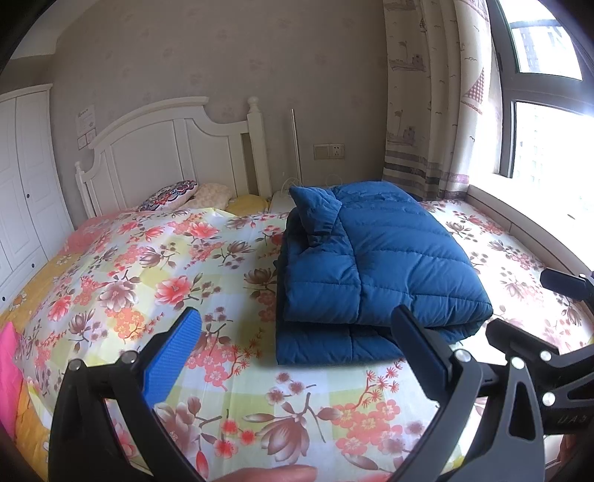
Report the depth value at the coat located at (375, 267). Roughly 21.8 cm.
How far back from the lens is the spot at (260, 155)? Roughly 117.1 cm.
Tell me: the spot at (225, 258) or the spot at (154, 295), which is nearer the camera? The spot at (154, 295).
